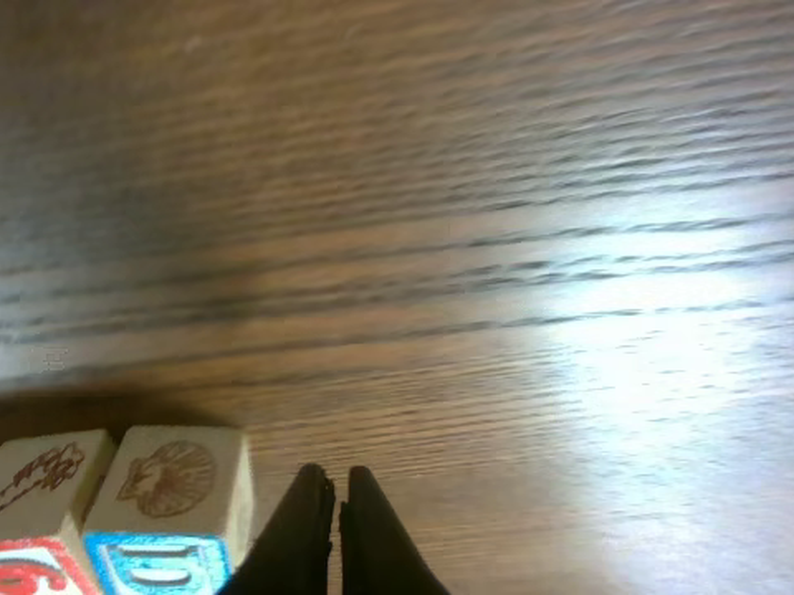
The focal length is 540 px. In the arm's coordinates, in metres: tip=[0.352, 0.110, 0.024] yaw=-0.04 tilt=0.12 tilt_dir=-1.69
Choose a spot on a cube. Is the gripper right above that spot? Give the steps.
Cube: at (169, 519)
Spot straight below the gripper: (334, 367)
Offset right in the picture ≈ -0.034 m
Offset up in the picture ≈ -0.020 m
Picture right, in the arm's axes = (cos(yaw), sin(yaw)) = (cos(-0.04), sin(-0.04)) = (0.999, -0.040)
Picture up, in the arm's axes = (-sin(yaw), cos(yaw)) = (0.040, 0.999)
Move = offset right * picture right + offset up * picture up = -0.034 * (0.999, -0.040) + (-0.020) * (0.040, 0.999) = (-0.035, -0.019) m
Target = tip + move = (0.352, 0.110) + (-0.035, -0.019) = (0.317, 0.091) m
Distance to move = sqrt((-0.035)^2 + (-0.019)^2) = 0.040 m
Lined up (within 0.02 m)? 0.040 >= 0.02, so no
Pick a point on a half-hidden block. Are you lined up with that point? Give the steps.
Half-hidden block: at (12, 552)
Spot straight below the gripper: (334, 367)
Offset right in the picture ≈ -0.066 m
Offset up in the picture ≈ -0.026 m
Picture right, in the arm's axes = (cos(yaw), sin(yaw)) = (cos(-0.04), sin(-0.04)) = (0.999, -0.040)
Picture up, in the arm's axes = (-sin(yaw), cos(yaw)) = (0.040, 0.999)
Move = offset right * picture right + offset up * picture up = -0.066 * (0.999, -0.040) + (-0.026) * (0.040, 0.999) = (-0.067, -0.023) m
Target = tip + move = (0.352, 0.110) + (-0.067, -0.023) = (0.285, 0.087) m
Distance to move = sqrt((-0.067)^2 + (-0.023)^2) = 0.071 m
Lined up (within 0.02 m)? 0.071 >= 0.02, so no
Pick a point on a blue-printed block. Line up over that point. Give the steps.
Blue-printed block: at (174, 564)
Spot straight below the gripper: (334, 367)
Offset right in the picture ≈ -0.033 m
Offset up in the picture ≈ -0.029 m
Picture right, in the arm's axes = (cos(yaw), sin(yaw)) = (cos(-0.04), sin(-0.04)) = (0.999, -0.040)
Picture up, in the arm's axes = (-sin(yaw), cos(yaw)) = (0.040, 0.999)
Move = offset right * picture right + offset up * picture up = -0.033 * (0.999, -0.040) + (-0.029) * (0.040, 0.999) = (-0.034, -0.028) m
Target = tip + move = (0.352, 0.110) + (-0.034, -0.028) = (0.318, 0.082) m
Distance to move = sqrt((-0.034)^2 + (-0.028)^2) = 0.044 m
Lined up before moving (within 0.02 m)? 0.044 >= 0.02, so no
